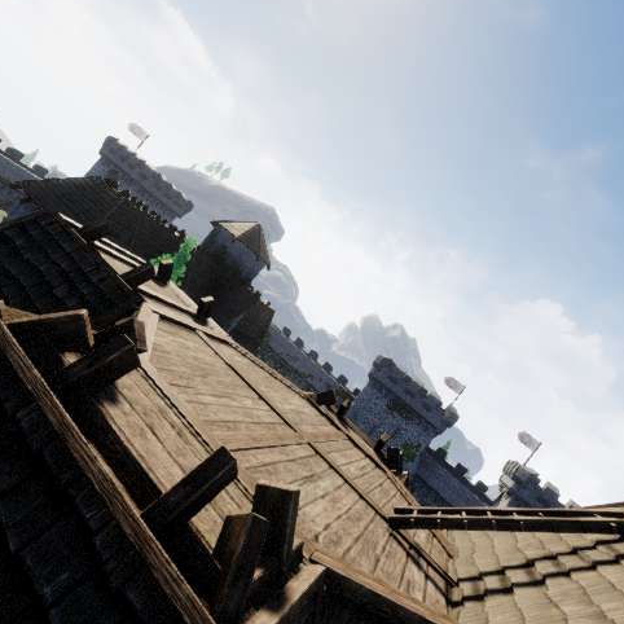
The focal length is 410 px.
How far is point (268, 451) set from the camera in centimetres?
504

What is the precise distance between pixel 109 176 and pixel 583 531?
70.1m

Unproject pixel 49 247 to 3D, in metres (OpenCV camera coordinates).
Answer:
(-4.42, -1.09, 7.06)

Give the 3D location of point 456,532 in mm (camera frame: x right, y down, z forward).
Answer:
(2803, 4263, 8165)

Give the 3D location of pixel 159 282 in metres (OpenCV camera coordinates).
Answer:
(-3.45, -0.68, 9.47)

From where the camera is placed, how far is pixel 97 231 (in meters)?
7.74

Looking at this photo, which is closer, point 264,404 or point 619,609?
point 619,609

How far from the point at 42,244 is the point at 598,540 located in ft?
31.0

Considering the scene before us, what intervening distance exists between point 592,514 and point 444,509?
191 centimetres

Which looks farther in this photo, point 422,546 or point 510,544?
point 510,544

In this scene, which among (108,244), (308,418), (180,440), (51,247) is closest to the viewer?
(180,440)

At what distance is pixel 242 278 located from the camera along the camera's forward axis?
35.4m

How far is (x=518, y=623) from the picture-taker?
4.09 meters

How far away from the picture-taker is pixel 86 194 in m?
24.0

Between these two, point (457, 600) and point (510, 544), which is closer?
point (457, 600)

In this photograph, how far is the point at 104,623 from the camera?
209cm

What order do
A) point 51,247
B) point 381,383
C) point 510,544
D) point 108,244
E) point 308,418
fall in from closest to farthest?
point 510,544 < point 51,247 < point 308,418 < point 108,244 < point 381,383

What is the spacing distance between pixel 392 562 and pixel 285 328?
6149cm

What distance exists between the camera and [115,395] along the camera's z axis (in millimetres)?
3506

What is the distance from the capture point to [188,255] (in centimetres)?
2442

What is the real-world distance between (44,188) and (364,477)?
2542 cm

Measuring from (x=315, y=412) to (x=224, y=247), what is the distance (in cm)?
2706

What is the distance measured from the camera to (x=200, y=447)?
3776 mm
